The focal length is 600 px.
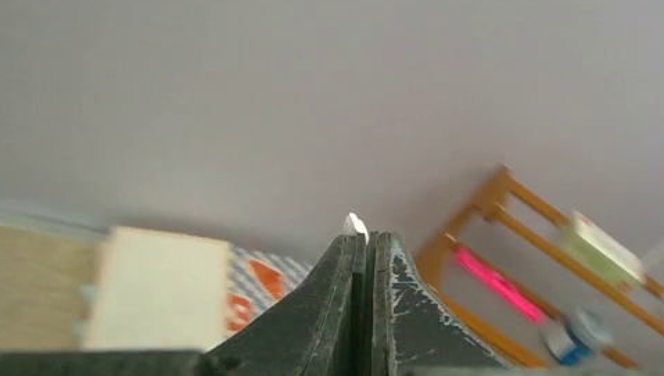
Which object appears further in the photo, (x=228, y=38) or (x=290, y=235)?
(x=290, y=235)

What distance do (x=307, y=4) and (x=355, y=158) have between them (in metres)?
0.227

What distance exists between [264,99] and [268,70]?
3.9 cm

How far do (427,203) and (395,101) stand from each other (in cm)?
19.1

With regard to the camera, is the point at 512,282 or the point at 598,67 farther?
the point at 512,282

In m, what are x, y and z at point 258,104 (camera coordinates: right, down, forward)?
(-0.082, -0.096, 0.692)

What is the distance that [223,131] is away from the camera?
71.4 centimetres

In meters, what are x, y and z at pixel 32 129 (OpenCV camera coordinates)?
(-0.324, -0.065, 0.686)

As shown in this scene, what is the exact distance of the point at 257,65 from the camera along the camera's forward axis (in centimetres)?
65.5

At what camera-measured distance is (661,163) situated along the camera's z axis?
2.751 ft

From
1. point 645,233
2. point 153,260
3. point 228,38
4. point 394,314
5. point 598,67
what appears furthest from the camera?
point 645,233

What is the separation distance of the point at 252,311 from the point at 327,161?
0.211 metres

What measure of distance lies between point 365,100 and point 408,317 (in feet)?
2.049

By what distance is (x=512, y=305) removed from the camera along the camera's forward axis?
2.794ft

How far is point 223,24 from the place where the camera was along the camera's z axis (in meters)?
0.614

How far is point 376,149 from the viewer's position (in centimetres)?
75.8

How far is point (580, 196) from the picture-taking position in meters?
0.870

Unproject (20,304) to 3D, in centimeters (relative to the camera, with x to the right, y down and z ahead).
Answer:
(-33.3, 12.3, 69.3)

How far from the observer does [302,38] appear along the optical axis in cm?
63.5

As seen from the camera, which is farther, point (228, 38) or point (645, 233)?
point (645, 233)

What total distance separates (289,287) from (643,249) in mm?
621

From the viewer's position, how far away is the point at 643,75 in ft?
2.350

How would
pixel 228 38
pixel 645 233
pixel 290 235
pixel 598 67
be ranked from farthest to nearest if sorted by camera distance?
pixel 645 233 → pixel 290 235 → pixel 598 67 → pixel 228 38
